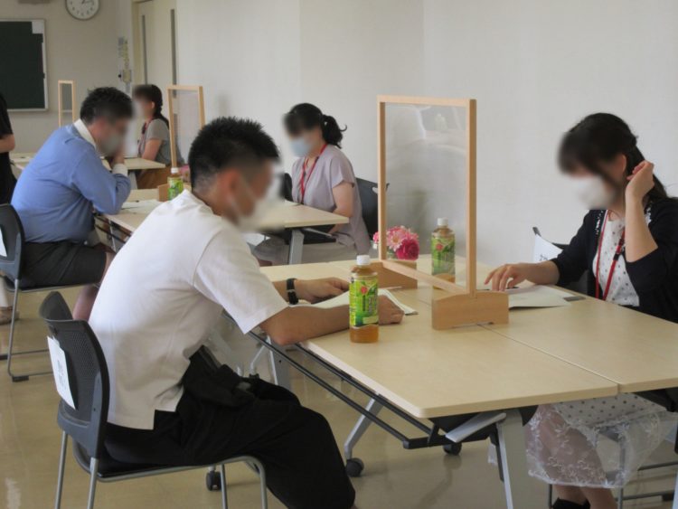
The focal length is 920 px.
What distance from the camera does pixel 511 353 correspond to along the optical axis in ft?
6.57

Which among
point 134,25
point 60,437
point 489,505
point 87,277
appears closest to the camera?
point 489,505

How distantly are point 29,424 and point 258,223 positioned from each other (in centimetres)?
186

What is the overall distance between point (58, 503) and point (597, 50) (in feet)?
8.96

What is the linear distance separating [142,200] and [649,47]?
8.83 ft

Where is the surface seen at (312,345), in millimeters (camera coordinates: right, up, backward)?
(-61, -209, -2111)

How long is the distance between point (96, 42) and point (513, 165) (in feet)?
23.2

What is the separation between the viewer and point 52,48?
32.8 feet

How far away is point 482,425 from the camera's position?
1.77 m

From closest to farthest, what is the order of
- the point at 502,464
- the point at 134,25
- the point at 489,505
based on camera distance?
the point at 502,464 < the point at 489,505 < the point at 134,25

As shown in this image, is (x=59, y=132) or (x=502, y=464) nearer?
(x=502, y=464)

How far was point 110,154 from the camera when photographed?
13.6 feet

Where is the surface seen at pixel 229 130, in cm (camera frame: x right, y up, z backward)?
(-25, 28, -212)

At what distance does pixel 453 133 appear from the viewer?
2.21m

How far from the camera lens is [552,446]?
226 cm

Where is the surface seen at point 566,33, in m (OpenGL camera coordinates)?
(0.98, 0.95, -3.97)

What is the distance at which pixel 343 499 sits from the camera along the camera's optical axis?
2119 mm

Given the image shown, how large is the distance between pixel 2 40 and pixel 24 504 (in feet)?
25.9

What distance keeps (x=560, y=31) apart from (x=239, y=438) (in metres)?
2.65

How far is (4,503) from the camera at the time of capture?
2.89m

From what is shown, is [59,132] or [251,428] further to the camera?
[59,132]

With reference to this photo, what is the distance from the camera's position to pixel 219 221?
6.60ft
